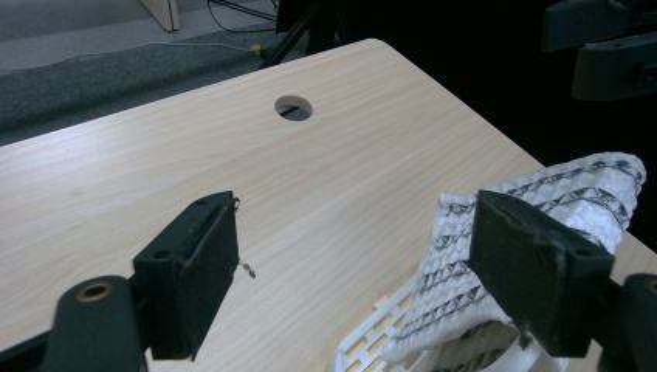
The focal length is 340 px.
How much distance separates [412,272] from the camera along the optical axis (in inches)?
12.92

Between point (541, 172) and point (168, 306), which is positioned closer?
point (168, 306)

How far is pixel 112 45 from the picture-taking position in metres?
1.361

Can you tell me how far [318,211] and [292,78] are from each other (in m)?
0.219

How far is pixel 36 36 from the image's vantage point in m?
1.291

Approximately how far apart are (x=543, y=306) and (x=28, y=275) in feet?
1.090

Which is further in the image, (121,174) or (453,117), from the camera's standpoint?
(453,117)

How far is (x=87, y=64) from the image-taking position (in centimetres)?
126.7

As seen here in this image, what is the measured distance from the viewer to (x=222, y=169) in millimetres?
352

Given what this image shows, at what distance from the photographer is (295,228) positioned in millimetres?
329

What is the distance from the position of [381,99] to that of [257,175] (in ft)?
0.748

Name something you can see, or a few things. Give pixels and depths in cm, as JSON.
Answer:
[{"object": "cloth", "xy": [543, 192], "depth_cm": 17.4}]

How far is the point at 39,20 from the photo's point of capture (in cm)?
135.2

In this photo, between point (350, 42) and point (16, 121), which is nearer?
point (16, 121)

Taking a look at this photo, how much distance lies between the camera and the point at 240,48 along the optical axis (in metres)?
1.536

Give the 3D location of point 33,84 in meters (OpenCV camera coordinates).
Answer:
(-1.020, -0.352, 1.153)

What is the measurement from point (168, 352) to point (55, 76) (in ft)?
5.031

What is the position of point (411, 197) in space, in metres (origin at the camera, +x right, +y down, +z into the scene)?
(0.095, 0.013, 0.386)
